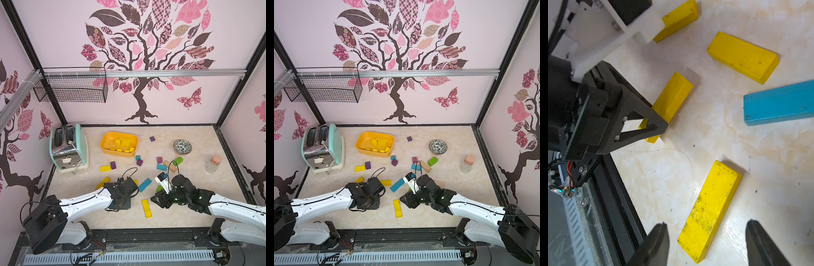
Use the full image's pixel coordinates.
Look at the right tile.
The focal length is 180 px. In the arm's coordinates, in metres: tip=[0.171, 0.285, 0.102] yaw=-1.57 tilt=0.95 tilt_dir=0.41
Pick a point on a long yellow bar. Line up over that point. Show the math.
Long yellow bar: at (710, 210)
Spot straight below the gripper: (753, 222)
Gap right in the image: about -0.038 m
Gap up in the image: about 0.010 m
Image right, in the arm's axes = (cos(yaw), sin(yaw)) = (cos(-1.57), sin(-1.57)) = (0.001, -1.000)
Image up, in the arm's axes = (-sin(yaw), cos(yaw)) = (1.000, 0.001)
Move = gap right * image right + gap up * image up = -0.038 * (0.001, -1.000) + 0.010 * (1.000, 0.001) = (0.010, 0.038) m
Target = tip + move = (0.171, 0.285) + (0.010, 0.038) = (0.181, 0.323) m
Distance to move = sqrt(0.010^2 + 0.038^2) = 0.039 m
Lined up before the move (within 0.02 m)? 0.039 >= 0.02, so no
